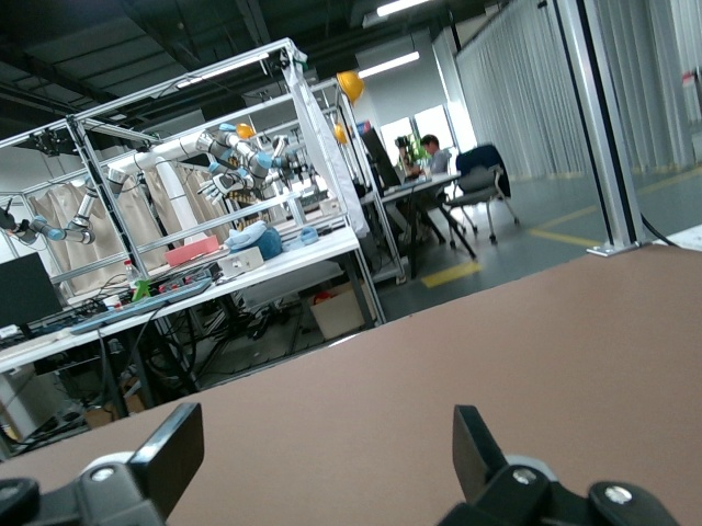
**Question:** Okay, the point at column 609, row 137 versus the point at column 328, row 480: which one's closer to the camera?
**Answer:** point at column 328, row 480

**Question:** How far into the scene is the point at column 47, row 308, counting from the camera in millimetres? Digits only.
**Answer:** 1997

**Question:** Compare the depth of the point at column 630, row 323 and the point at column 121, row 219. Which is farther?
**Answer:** point at column 121, row 219

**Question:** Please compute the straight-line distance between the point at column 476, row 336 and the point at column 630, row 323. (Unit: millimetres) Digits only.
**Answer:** 156

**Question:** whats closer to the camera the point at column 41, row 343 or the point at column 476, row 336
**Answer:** point at column 476, row 336

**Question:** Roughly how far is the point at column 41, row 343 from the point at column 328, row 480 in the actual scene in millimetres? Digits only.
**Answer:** 2028

